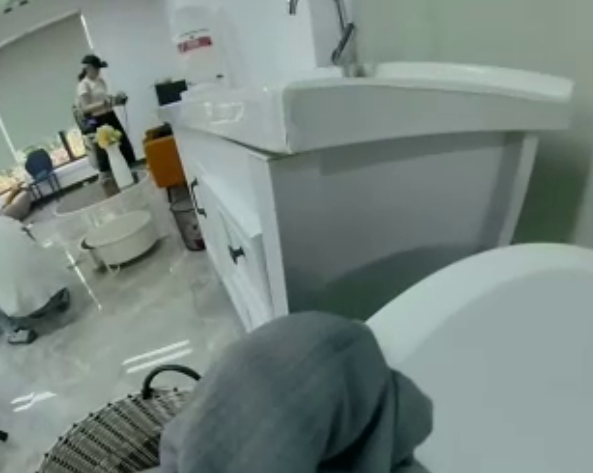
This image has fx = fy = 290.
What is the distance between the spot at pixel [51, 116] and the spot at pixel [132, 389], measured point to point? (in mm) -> ~4894 mm
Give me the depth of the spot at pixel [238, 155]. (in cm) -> ~32.3 cm
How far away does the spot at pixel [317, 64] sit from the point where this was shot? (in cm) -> ~99.3 cm
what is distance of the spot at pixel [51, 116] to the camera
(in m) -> ~3.646 m
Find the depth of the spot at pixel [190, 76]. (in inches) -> ~69.6 in
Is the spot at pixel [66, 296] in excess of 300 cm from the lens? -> no
